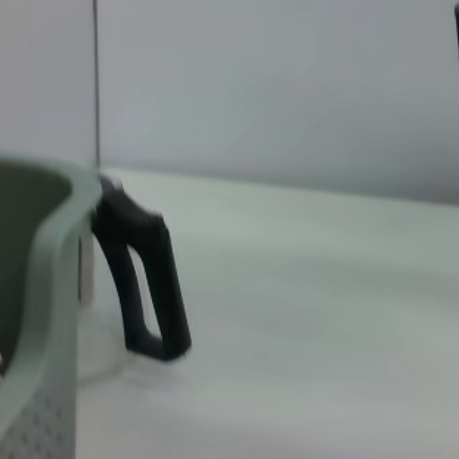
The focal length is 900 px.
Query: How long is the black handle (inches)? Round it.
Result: around 4 in
